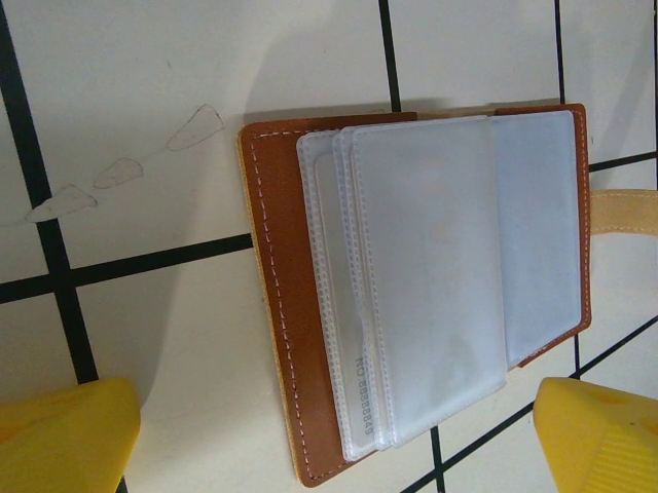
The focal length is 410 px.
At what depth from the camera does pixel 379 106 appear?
0.127 m

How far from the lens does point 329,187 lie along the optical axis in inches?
4.33

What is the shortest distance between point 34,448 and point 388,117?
11.5cm

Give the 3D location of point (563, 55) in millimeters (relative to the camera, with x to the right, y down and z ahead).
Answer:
(106, -86, 180)

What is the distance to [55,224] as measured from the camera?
0.084 meters

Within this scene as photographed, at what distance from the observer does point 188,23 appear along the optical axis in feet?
0.315

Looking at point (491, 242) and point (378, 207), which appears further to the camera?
point (491, 242)

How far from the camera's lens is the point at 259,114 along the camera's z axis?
4.21 inches

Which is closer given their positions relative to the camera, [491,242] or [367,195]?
[367,195]

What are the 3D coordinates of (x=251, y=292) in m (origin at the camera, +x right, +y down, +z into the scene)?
(-0.020, 0.012, 0.109)

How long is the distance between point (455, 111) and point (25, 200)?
0.430ft

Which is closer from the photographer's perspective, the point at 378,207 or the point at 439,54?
the point at 378,207

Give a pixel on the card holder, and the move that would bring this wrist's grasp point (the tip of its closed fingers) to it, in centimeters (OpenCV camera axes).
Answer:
(276, 308), offset (-1.5, -1.8, 1.5)

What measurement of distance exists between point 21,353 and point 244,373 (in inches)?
1.96

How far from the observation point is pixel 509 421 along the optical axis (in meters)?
0.175

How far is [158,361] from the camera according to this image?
97mm

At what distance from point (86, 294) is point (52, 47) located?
0.052 meters

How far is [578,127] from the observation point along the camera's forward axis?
176 mm
